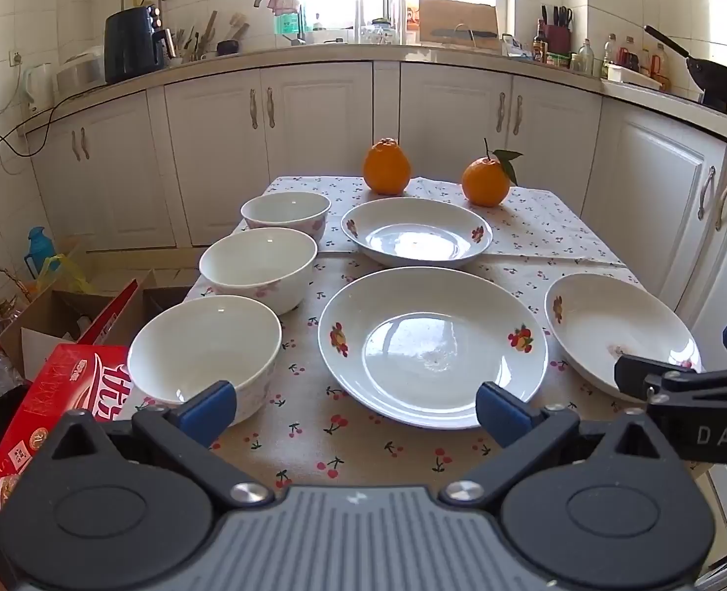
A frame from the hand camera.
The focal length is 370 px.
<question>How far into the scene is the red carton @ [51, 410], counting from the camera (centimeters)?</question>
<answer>36.7</answer>
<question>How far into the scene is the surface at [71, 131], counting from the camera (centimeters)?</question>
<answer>105.9</answer>
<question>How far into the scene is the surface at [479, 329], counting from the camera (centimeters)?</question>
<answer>31.6</answer>
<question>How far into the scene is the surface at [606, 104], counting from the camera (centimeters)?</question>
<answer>96.3</answer>
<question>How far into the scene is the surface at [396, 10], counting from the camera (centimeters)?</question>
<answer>123.4</answer>
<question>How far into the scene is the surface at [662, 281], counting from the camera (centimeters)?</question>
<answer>79.6</answer>
